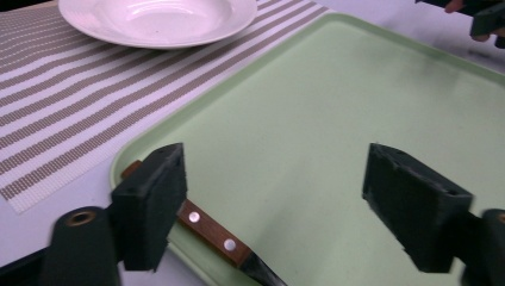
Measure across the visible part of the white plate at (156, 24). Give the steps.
Actual size: about 17.1 cm
Edges: (70, 24), (248, 24)
Apparent size = 248 - 70 = 178 px
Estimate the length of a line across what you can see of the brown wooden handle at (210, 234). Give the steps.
Actual size: about 1.2 cm
Edges: (206, 241), (220, 224)
Apparent size = sqrt((220 - 206)^2 + (241 - 224)^2) = 22 px
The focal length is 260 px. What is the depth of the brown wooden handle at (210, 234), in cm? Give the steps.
Depth = focal length * actual size / apparent size = 260 * 1.2 / 22 = 14.2 cm
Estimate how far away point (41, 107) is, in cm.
21.6
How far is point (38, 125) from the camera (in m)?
0.204
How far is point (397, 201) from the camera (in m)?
0.081
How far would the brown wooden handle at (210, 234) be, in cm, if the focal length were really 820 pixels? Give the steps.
Depth = focal length * actual size / apparent size = 820 * 1.2 / 22 = 44.7 cm
